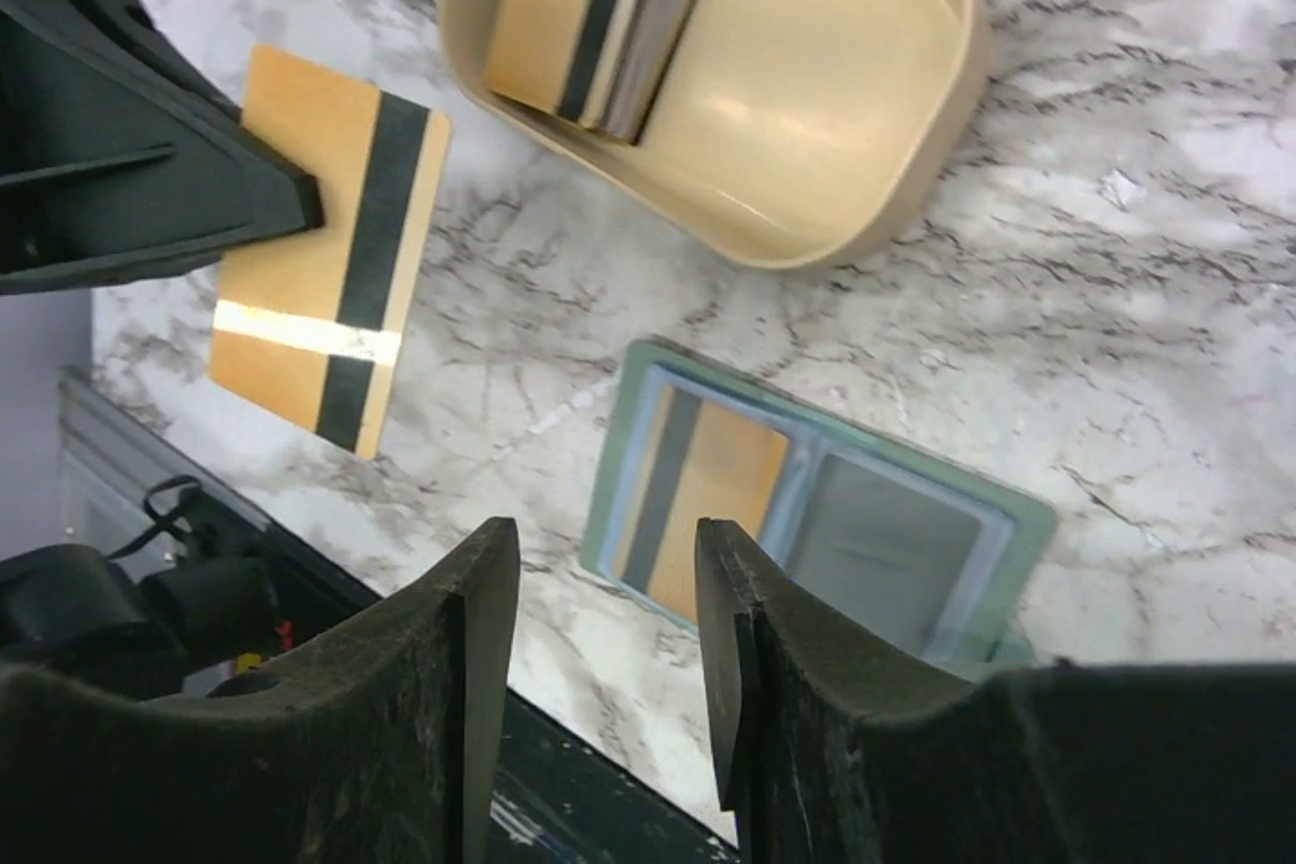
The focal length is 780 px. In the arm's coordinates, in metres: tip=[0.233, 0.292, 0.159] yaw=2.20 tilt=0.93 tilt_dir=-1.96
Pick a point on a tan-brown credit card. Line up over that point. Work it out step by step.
Tan-brown credit card: at (710, 468)
Spot straight below the gripper: (855, 449)
Offset right in the image ≈ -0.053 m
Offset up in the image ≈ -0.011 m
Image right, in the arm's axes = (cos(yaw), sin(yaw)) = (cos(2.20), sin(2.20)) = (-0.589, 0.808)
Image up, in the arm's axes = (-sin(yaw), cos(yaw)) = (-0.808, -0.589)
Move = offset right · image right + offset up · image up = -0.053 · (-0.589, 0.808) + (-0.011) · (-0.808, -0.589) = (0.040, -0.036) m
Target = tip + move = (0.233, 0.292) + (0.040, -0.036) = (0.273, 0.256) m
Distance to move = √(0.040² + (-0.036)²) = 0.054 m
Lined up to begin with (within 0.02 m)? 0.054 ≥ 0.02, so no
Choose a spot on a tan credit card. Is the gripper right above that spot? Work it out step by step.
Tan credit card: at (317, 287)
Spot straight below the gripper: (855, 449)
Offset right in the image ≈ -0.082 m
Offset up in the image ≈ 0.049 m
Image right, in the arm's axes = (cos(yaw), sin(yaw)) = (cos(2.20), sin(2.20)) = (-0.589, 0.808)
Image up, in the arm's axes = (-sin(yaw), cos(yaw)) = (-0.808, -0.589)
Move = offset right · image right + offset up · image up = -0.082 · (-0.589, 0.808) + 0.049 · (-0.808, -0.589) = (0.009, -0.095) m
Target = tip + move = (0.233, 0.292) + (0.009, -0.095) = (0.242, 0.197) m
Distance to move = √(0.009² + (-0.095)²) = 0.095 m
Lined up (within 0.02 m)? 0.095 ≥ 0.02, so no
